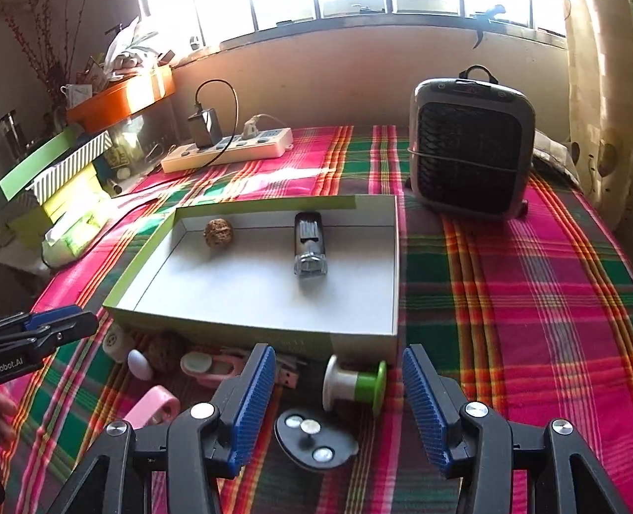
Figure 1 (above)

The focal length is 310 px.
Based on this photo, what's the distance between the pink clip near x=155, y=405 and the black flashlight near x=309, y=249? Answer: 0.165 m
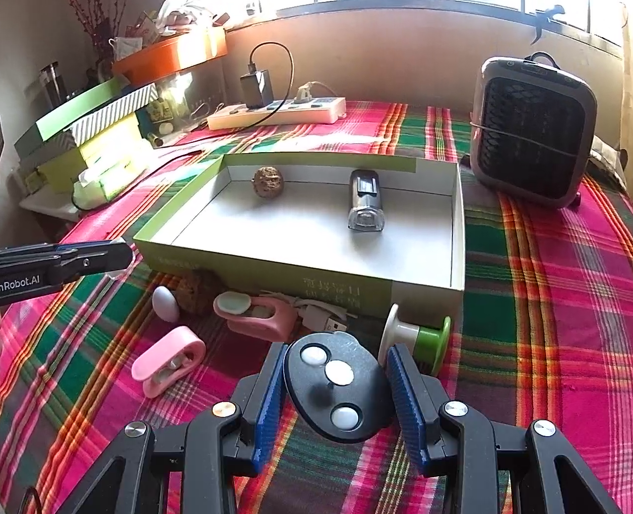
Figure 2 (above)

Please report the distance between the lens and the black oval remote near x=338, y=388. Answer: 0.097 m
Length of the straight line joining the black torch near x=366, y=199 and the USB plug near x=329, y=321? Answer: 0.105 m
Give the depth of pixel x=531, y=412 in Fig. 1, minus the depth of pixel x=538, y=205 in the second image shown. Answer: -0.101 m
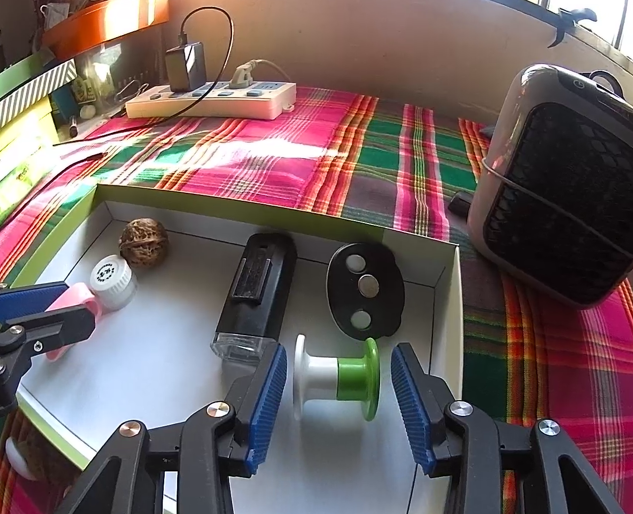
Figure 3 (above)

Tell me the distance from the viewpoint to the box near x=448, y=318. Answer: 0.124 m
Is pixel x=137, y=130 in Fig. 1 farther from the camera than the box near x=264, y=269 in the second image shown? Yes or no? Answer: yes
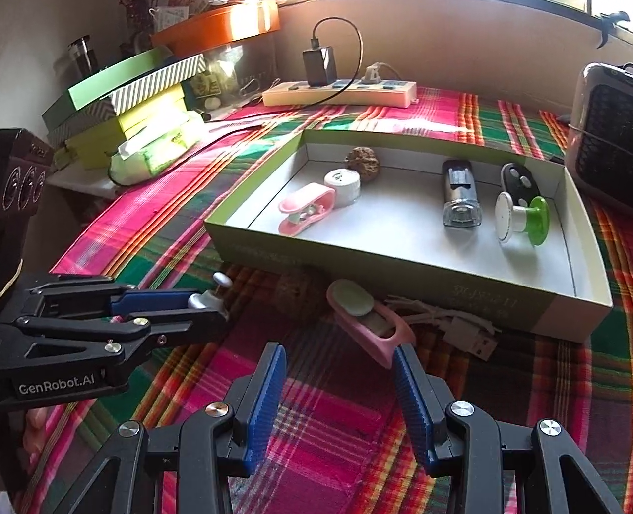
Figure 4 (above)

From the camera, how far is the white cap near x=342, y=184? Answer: 0.220 m
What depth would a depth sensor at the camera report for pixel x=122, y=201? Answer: 0.334 m
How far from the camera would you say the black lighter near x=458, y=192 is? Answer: 0.190 m
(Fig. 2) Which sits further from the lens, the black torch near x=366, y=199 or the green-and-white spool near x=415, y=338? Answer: the black torch
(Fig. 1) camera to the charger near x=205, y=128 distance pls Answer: 0.480 m
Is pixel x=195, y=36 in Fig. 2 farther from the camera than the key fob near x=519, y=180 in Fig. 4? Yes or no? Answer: yes
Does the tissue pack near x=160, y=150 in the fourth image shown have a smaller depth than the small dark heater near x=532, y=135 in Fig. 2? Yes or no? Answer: no
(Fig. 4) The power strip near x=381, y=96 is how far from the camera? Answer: 0.394 m
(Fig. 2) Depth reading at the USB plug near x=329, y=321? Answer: 0.168 m
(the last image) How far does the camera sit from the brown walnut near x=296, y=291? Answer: 0.153 m
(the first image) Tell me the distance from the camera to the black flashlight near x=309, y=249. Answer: 0.246 m
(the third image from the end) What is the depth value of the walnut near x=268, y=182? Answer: 0.272 m
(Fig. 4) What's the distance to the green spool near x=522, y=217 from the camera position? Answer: 0.158 m
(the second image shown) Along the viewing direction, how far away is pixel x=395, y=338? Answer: 0.137 m
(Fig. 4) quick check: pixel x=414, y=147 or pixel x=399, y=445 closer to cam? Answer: pixel x=399, y=445
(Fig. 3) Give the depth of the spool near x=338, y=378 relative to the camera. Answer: 0.100 m
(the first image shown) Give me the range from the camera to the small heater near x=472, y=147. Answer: 0.226 m
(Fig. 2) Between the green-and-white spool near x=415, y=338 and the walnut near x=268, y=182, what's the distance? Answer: 0.196 m
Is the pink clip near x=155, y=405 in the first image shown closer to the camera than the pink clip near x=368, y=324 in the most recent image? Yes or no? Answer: no
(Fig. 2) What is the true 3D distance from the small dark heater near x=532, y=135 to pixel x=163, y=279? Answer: 0.334 m
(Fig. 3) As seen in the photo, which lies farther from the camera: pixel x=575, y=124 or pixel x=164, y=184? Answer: pixel x=164, y=184
